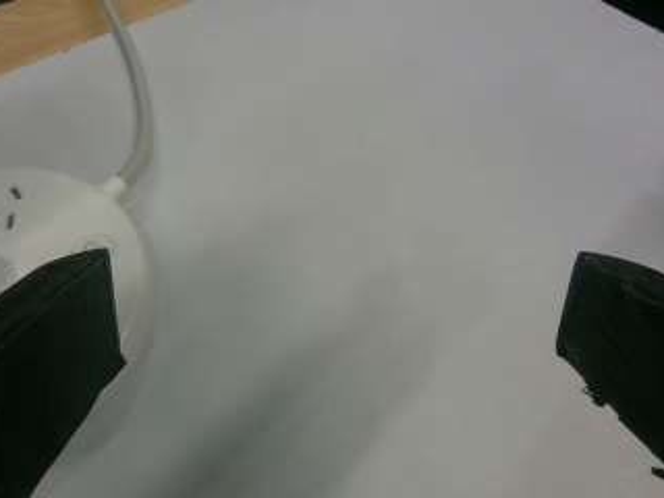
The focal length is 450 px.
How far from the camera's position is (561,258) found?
0.252m

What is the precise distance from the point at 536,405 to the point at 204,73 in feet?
0.836

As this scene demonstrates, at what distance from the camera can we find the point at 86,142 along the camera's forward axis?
8.94 inches

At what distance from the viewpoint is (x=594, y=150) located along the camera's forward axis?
309mm

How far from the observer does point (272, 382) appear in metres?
0.183

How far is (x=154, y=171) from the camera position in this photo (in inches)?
8.92

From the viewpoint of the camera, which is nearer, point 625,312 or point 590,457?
point 625,312

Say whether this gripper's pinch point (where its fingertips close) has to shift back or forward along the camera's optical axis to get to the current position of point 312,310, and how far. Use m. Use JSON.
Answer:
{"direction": "forward", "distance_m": 0.091}

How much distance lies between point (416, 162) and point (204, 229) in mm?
130

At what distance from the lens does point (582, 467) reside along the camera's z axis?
19.3 centimetres

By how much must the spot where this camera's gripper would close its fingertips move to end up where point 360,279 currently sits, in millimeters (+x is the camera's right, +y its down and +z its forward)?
(12, 8, 105)

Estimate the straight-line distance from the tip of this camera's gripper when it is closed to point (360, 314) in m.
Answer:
0.099

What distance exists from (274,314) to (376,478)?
7.7 cm

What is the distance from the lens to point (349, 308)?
0.209 meters

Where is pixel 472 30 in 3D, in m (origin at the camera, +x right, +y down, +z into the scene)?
(0.109, -0.172, 0.361)

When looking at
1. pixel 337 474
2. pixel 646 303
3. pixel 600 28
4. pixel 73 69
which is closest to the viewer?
pixel 646 303

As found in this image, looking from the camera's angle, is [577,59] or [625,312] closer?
[625,312]

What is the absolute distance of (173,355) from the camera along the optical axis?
0.179m

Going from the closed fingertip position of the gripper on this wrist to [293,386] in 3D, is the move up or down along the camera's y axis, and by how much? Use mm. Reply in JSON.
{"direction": "down", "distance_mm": 50}

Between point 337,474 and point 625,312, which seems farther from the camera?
point 337,474

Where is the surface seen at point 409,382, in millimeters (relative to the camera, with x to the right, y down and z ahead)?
(33, 57, 196)

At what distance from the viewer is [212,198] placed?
22.5 centimetres

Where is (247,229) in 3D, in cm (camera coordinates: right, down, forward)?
(-4.2, -1.0, 22.0)

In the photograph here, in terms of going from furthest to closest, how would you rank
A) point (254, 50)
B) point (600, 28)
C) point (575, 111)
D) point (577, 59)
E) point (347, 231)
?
point (600, 28)
point (577, 59)
point (575, 111)
point (254, 50)
point (347, 231)

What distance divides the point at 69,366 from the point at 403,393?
0.149 metres

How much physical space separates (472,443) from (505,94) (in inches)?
9.41
